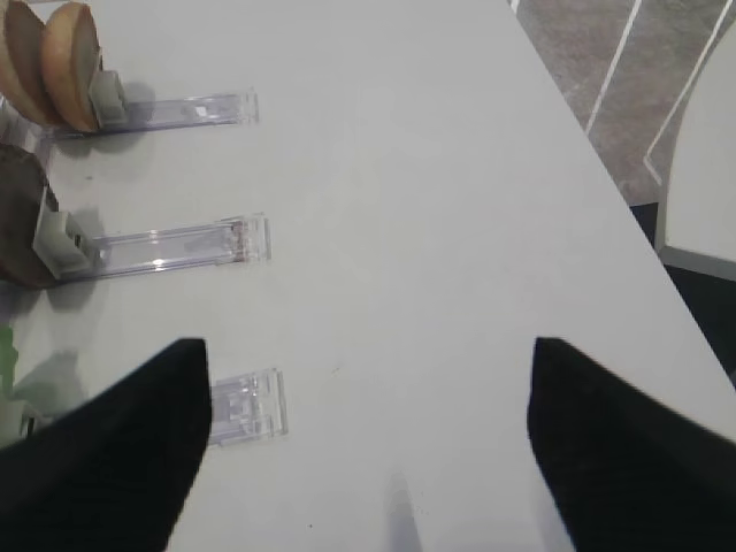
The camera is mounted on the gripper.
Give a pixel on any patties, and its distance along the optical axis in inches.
x=23, y=220, 13 in
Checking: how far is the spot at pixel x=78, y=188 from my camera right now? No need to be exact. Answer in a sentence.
Along the camera's viewing axis, the spot at pixel x=78, y=188 is 17 in out.
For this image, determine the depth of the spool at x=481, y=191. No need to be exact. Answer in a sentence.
I can't find the spool in this picture.
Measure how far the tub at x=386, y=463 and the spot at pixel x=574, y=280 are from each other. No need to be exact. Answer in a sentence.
I can't spot any tub.
